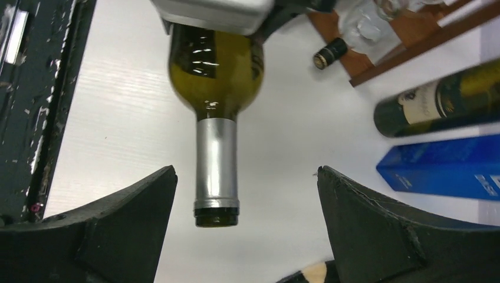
**Would the gripper still be short of the bottle located at [455, 101] after advancing 6 cm in the direction it points? (Y/N)**
Y

**From the jaws, how far left or right is the bottle located at [455, 101]? Report lengths in centimetres.**
Approximately 25.1 cm to the right.

